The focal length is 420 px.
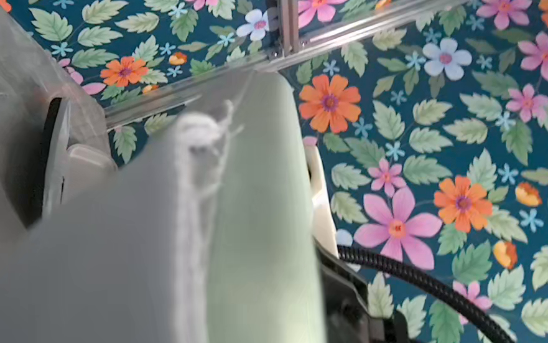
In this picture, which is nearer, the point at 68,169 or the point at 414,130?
the point at 68,169

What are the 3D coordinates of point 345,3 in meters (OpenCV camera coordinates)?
(0.137, -0.310, 0.801)

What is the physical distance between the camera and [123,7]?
1.959 ft

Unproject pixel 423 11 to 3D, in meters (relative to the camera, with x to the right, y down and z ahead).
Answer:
(0.310, -0.317, 0.877)

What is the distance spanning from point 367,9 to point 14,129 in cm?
68.0

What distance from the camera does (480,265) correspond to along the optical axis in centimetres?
76.1

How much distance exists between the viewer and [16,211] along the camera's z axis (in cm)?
42.8

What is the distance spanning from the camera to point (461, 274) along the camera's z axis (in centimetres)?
75.8

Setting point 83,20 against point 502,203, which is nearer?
point 83,20

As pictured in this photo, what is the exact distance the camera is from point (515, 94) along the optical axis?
0.837 meters

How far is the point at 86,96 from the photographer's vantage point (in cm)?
70.4

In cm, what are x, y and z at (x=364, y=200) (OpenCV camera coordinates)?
(15.8, 4.3, 79.5)

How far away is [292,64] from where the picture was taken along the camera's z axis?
2.852ft

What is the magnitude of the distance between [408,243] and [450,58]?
0.361 meters

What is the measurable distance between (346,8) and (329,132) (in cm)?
23.6

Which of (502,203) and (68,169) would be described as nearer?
(68,169)

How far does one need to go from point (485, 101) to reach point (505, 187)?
6.13 inches

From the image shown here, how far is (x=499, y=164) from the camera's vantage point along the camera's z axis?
2.633 feet

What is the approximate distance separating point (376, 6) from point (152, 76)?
1.565ft

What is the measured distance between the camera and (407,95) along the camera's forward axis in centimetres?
84.6

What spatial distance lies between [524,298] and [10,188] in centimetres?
76.1
